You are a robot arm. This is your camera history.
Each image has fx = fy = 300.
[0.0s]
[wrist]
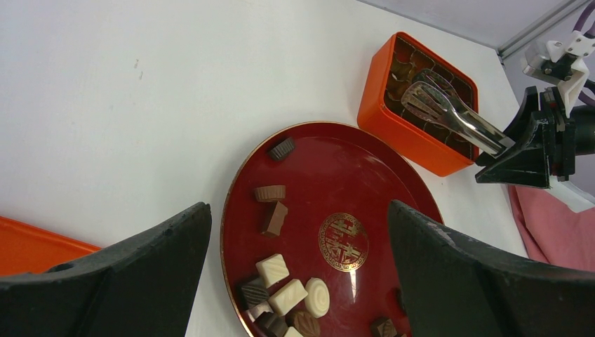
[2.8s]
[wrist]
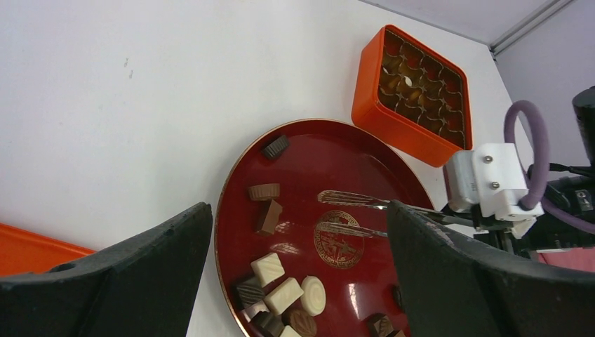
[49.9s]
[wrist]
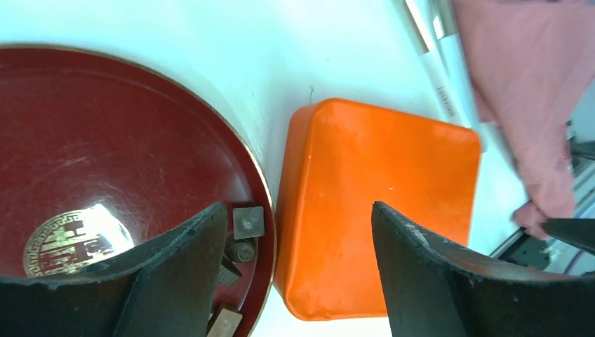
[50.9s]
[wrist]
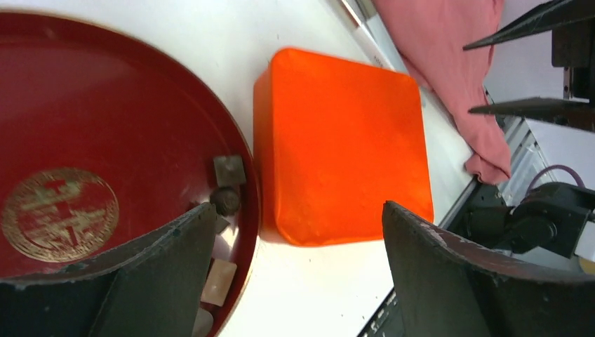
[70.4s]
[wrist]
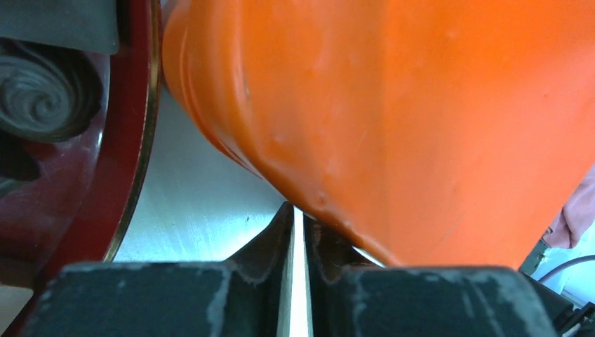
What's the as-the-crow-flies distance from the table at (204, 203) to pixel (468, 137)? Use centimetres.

roughly 10.5cm

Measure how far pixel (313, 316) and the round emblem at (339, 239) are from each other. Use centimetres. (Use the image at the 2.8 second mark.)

roughly 9.1cm

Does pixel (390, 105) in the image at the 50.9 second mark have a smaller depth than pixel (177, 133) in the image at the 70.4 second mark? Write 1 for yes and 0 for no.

0

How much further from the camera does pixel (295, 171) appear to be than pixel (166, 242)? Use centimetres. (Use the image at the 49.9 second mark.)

roughly 15.8cm

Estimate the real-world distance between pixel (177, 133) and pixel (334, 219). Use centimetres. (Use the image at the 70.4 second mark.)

roughly 6.6cm

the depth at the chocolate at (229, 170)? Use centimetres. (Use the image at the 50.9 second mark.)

roughly 27.8cm

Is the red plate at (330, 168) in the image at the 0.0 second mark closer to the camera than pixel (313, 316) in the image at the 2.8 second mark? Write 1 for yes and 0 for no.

0

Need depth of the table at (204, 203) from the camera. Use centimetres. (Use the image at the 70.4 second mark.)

roughly 12.9cm

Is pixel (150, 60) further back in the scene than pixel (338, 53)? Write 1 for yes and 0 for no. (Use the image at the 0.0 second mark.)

0

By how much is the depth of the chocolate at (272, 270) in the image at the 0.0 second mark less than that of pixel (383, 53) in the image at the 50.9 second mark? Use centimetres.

10.0cm

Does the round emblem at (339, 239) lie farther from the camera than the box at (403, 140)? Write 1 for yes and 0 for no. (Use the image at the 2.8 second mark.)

0

